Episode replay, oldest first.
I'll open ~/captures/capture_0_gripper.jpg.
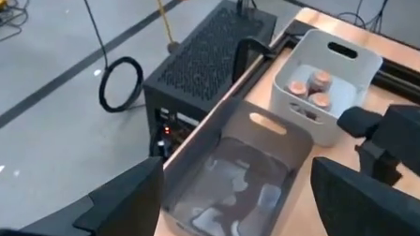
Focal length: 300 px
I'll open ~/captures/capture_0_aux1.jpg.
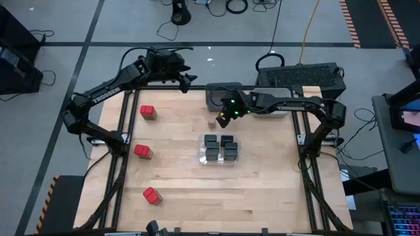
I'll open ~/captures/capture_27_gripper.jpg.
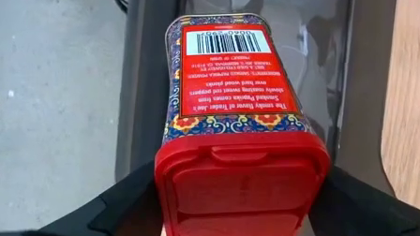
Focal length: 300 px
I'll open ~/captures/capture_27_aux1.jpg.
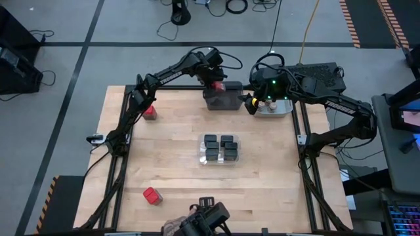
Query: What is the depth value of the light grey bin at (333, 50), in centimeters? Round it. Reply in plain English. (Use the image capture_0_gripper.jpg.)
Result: About 59 cm from the camera.
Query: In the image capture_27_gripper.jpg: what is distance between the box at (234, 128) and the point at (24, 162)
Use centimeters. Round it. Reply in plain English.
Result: About 134 cm.
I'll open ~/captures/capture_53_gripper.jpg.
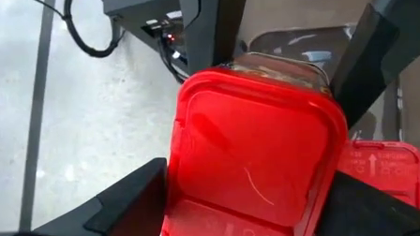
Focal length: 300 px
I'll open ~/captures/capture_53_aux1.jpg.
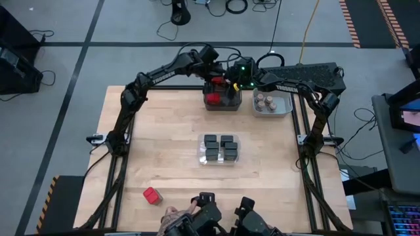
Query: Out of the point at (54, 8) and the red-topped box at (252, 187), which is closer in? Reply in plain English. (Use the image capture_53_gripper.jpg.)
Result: The red-topped box at (252, 187), by the look of it.
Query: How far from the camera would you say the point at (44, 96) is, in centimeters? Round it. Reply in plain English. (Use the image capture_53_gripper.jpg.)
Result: The camera is 143 cm from the point at (44, 96).
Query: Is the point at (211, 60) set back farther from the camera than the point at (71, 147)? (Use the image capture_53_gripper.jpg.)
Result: No.
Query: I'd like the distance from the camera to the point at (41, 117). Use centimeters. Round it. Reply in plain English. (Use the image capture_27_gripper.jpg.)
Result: Maybe 117 cm.
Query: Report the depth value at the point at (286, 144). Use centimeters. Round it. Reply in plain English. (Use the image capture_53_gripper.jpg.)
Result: The camera is 8 cm from the point at (286, 144).
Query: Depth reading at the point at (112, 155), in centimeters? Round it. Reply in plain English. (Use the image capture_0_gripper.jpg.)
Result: It's 142 cm away.
